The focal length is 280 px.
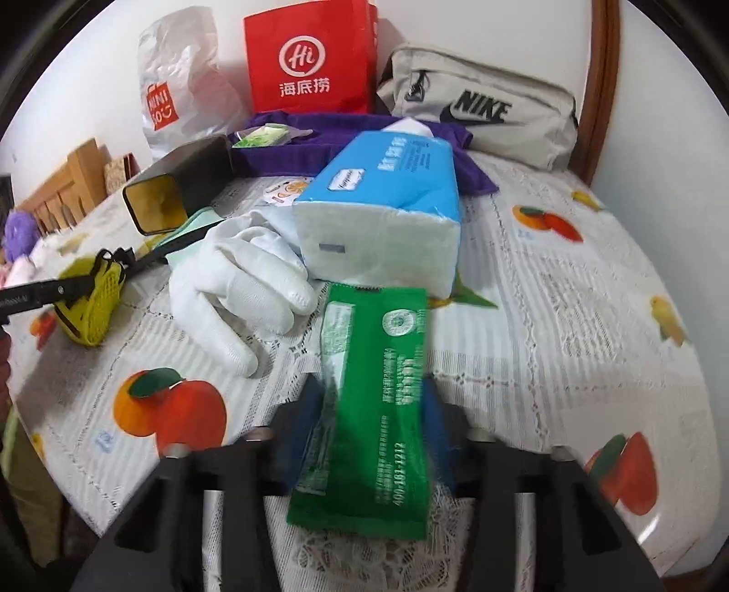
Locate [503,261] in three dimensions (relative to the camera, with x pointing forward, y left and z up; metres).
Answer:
(0.189, -0.098, 0.035)

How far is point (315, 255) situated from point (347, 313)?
0.132 feet

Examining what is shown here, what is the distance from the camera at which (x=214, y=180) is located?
24.9 centimetres

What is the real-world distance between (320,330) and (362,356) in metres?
0.03

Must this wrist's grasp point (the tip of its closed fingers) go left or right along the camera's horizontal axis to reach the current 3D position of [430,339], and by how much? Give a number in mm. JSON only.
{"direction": "right", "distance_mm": 30}

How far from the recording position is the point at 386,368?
0.12m

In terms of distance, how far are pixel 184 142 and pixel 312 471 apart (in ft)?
1.96

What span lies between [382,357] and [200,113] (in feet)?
1.79

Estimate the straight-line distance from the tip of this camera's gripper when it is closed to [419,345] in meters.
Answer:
0.03

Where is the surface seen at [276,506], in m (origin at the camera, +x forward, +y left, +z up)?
(0.087, 0.037, -0.078)

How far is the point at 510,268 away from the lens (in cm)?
18.3

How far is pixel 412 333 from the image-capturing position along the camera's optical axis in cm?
13.5

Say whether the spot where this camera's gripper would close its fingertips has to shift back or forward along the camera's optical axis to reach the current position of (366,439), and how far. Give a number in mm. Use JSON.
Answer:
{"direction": "back", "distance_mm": 30}

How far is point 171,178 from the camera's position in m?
0.18

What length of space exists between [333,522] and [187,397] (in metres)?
0.09

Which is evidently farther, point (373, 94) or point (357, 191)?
point (373, 94)

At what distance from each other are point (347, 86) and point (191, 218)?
366mm

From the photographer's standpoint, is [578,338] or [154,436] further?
[578,338]

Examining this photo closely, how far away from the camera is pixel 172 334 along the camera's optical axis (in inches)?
5.54

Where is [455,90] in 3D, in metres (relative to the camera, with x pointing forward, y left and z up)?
(0.327, -0.133, 0.343)

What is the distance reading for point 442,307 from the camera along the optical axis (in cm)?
15.7

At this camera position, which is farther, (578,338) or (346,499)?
(578,338)

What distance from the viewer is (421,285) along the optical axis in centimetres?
15.6

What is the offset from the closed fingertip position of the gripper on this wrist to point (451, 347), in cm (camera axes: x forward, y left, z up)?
(1.0, -4.0, 1.7)

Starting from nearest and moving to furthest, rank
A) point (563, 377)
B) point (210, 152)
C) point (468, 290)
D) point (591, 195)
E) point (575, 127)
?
point (563, 377)
point (468, 290)
point (210, 152)
point (591, 195)
point (575, 127)

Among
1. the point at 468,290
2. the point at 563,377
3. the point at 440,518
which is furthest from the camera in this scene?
the point at 468,290

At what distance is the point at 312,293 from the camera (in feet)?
0.47
